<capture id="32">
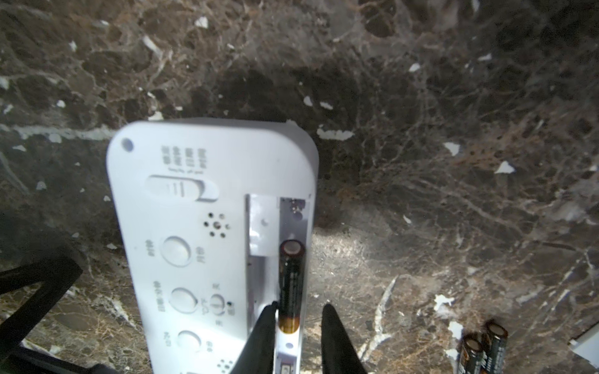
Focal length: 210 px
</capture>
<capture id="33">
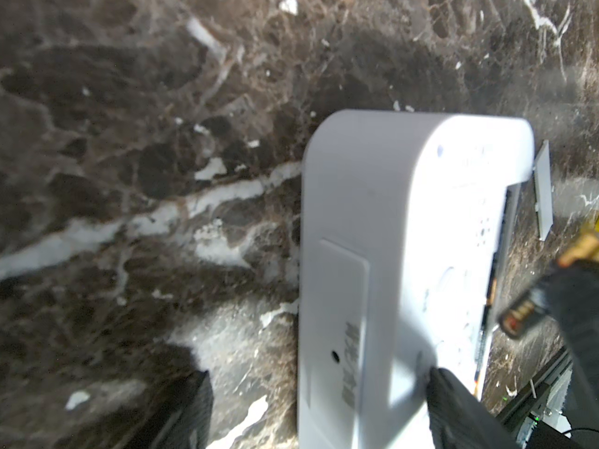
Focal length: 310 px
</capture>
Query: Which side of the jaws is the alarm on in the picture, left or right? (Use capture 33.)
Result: right
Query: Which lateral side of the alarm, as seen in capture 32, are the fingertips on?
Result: right
